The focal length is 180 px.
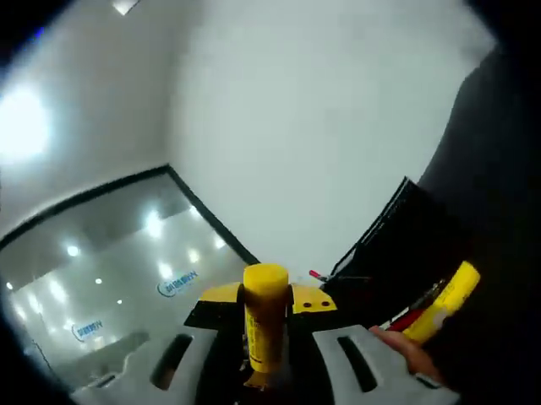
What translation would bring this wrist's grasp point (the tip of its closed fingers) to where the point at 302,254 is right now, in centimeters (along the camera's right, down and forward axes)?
(14.2, 19.1, 67.2)

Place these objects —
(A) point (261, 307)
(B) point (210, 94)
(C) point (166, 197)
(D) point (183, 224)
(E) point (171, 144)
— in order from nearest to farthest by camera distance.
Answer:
(A) point (261, 307)
(B) point (210, 94)
(D) point (183, 224)
(C) point (166, 197)
(E) point (171, 144)

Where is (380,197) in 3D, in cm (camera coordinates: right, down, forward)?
(37.1, -1.3, 51.3)

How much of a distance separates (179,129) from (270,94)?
86.4cm

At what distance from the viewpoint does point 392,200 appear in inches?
9.18

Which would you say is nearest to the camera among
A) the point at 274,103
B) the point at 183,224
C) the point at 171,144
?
the point at 274,103

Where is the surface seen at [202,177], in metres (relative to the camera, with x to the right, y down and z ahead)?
(-0.443, -0.161, 1.126)

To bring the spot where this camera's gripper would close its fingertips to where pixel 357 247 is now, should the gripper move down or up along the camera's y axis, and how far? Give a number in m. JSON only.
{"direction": "down", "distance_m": 0.024}

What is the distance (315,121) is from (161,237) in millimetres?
1026

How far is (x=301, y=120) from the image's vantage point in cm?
60.2

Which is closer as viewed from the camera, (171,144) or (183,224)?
(183,224)

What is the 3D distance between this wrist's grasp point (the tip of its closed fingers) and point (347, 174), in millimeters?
528

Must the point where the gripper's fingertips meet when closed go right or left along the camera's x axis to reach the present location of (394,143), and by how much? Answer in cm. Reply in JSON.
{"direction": "right", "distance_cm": 37.4}

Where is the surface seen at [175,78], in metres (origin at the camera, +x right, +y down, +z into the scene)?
(-0.747, -0.981, 1.030)

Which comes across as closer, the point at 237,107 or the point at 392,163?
the point at 392,163

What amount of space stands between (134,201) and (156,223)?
11.43 inches

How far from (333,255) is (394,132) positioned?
531 mm

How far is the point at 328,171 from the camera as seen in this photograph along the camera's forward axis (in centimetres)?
60.6

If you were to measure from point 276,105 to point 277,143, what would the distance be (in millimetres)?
162

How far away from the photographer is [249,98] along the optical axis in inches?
27.68

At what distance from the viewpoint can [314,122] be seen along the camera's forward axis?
0.58 meters

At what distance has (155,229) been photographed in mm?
953

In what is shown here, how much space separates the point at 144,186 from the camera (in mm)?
1168

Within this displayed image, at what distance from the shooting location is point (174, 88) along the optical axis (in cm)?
106.5

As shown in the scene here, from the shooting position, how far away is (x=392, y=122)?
16.18 inches

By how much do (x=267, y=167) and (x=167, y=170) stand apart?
1110 mm

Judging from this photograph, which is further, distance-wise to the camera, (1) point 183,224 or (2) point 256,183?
(1) point 183,224
